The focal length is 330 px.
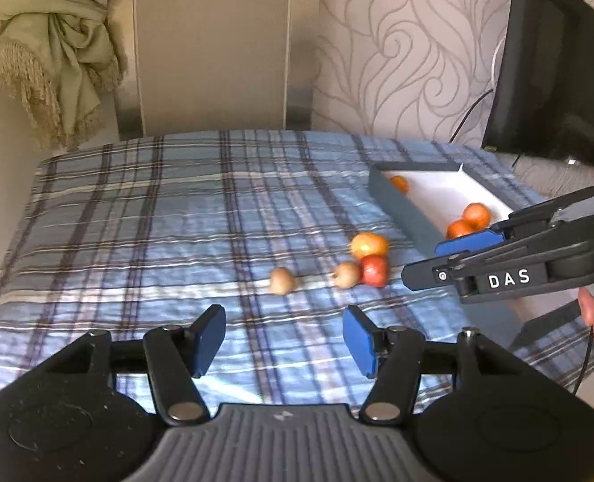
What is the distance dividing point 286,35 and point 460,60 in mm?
450

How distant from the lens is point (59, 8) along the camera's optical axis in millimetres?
313

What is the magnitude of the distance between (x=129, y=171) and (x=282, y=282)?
1.087 ft

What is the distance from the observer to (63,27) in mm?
351

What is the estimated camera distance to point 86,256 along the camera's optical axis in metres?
0.313

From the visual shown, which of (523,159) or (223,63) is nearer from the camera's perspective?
(223,63)

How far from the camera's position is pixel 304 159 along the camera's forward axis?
525 millimetres

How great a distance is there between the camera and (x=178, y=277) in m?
0.302

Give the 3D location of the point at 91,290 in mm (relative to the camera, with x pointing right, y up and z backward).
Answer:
(-197, -49, -275)

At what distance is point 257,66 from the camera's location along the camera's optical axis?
572mm

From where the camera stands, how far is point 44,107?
380 millimetres

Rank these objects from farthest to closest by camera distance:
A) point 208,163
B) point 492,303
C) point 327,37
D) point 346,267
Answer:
point 327,37, point 208,163, point 346,267, point 492,303

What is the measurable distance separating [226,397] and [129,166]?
0.403 metres

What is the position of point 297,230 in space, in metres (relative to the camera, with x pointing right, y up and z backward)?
(0.001, 0.012, -0.376)

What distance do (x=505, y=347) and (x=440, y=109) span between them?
2.276 ft

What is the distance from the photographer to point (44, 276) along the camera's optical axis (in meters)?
0.280

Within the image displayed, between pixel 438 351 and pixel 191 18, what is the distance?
0.637 m

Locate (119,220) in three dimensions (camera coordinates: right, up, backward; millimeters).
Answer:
(-217, 25, -368)

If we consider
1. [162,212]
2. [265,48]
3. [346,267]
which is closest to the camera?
[346,267]

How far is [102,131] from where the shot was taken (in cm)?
55.7

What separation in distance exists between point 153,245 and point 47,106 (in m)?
0.319

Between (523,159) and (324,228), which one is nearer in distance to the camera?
(324,228)
